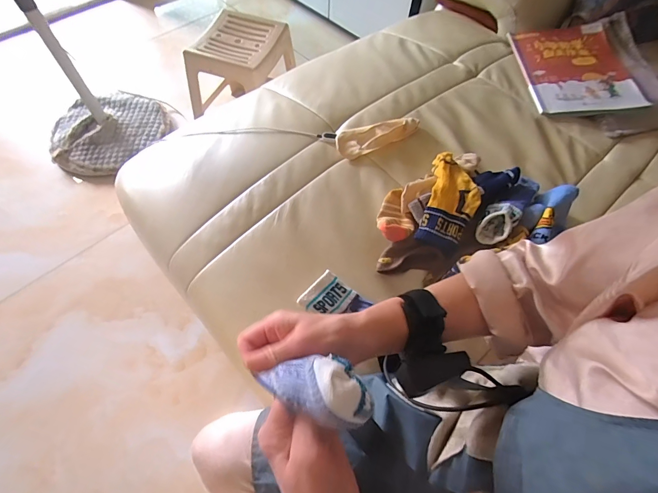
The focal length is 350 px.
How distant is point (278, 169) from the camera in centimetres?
60.9

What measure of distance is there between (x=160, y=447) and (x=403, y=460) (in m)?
0.628

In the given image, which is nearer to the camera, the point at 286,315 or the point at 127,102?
the point at 286,315

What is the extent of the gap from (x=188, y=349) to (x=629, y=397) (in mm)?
868

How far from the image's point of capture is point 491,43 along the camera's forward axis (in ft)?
2.784

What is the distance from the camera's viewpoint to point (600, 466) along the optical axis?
19.8 cm

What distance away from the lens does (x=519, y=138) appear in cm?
66.9

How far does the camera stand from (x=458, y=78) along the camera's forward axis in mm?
760

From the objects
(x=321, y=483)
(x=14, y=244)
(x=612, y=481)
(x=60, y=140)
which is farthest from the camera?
(x=60, y=140)

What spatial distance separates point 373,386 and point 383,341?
138mm

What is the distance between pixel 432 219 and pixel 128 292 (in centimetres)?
83.8

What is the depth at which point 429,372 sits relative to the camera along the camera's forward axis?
0.336 m

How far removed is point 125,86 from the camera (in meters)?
1.305

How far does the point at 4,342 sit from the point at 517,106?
1.300m

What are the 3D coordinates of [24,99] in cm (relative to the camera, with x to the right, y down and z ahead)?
(-103.2, -49.6, 119.2)

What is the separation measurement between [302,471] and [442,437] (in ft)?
0.642

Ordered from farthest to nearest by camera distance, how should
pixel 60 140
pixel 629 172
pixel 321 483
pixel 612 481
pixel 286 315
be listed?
pixel 60 140, pixel 629 172, pixel 286 315, pixel 321 483, pixel 612 481

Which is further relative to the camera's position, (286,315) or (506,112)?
(506,112)

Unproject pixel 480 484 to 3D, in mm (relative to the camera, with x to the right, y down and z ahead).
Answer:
(136, 215, 317)

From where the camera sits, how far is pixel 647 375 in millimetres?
204

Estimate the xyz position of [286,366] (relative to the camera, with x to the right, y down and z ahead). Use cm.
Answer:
(-3.5, 9.9, 29.0)

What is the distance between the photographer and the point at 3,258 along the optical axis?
3.117 ft

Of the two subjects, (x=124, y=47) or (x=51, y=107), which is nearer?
(x=51, y=107)
